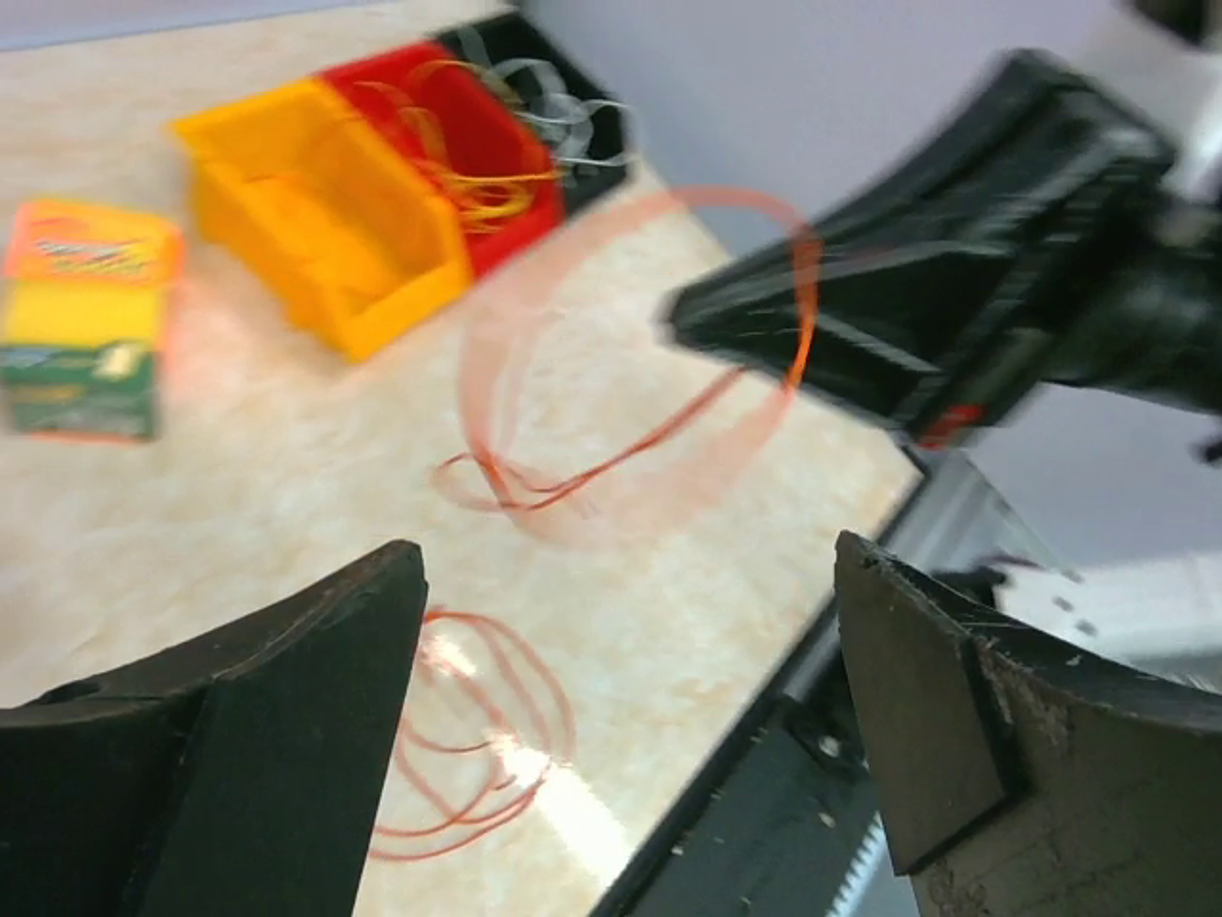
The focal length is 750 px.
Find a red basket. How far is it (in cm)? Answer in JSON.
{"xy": [489, 144], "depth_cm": 62.4}
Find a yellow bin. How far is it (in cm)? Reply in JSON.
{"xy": [302, 191], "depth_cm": 57.9}
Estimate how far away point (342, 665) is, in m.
0.108
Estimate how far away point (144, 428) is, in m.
0.440
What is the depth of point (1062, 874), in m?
0.071
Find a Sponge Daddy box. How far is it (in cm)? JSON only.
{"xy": [90, 268], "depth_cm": 41.6}
